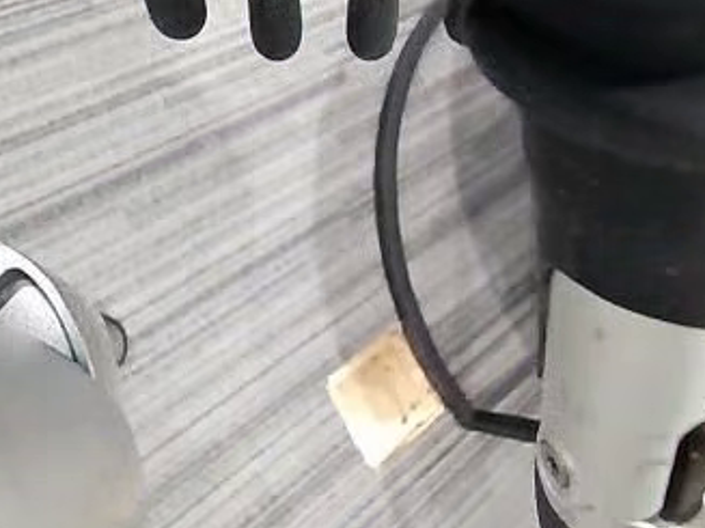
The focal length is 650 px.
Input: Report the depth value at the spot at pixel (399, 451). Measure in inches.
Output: From the lens, the spot at pixel (399, 451) is about 30.7 inches away.
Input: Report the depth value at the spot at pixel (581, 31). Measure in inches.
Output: From the lens, the spot at pixel (581, 31) is about 2.7 inches away.
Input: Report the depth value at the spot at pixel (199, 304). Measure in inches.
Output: From the lens, the spot at pixel (199, 304) is about 25.7 inches away.
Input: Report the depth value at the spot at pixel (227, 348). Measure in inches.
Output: From the lens, the spot at pixel (227, 348) is about 26.5 inches away.
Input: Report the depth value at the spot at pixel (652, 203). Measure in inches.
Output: From the lens, the spot at pixel (652, 203) is about 3.1 inches away.
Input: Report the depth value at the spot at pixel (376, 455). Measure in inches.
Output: From the lens, the spot at pixel (376, 455) is about 30.1 inches away.
